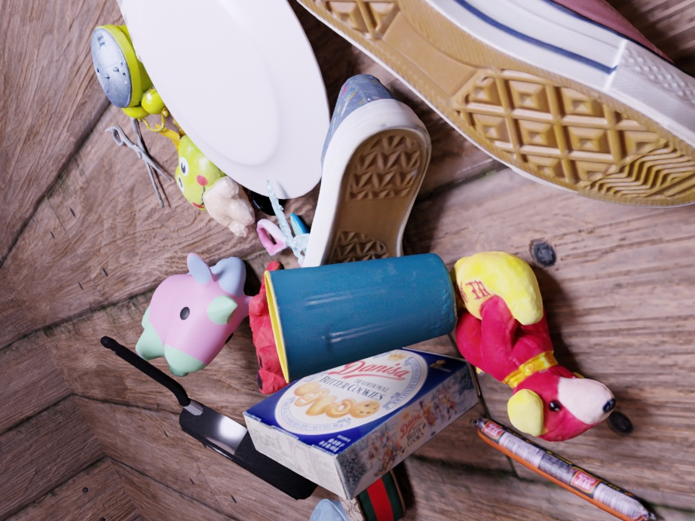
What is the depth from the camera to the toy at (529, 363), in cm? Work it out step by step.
Opposite edges: (461, 258), (576, 436)
Physical size parallel to the image plane ≈ 14.2 cm
Apparent size = sqrt((576 - 461)^2 + (436 - 258)^2) = 212 px
Focal length ≈ 690 px
Depth = focal length * physical size / apparent size = 690 * 14.2 / 212 = 46.2 cm
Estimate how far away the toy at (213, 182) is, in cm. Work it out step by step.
Opposite edges: (177, 151), (254, 223)
Physical size parallel to the image plane ≈ 10.9 cm
Apparent size = sqrt((254 - 177)^2 + (223 - 151)^2) = 105 px
Depth = focal length * physical size / apparent size = 690 * 10.9 / 105 = 71.6 cm
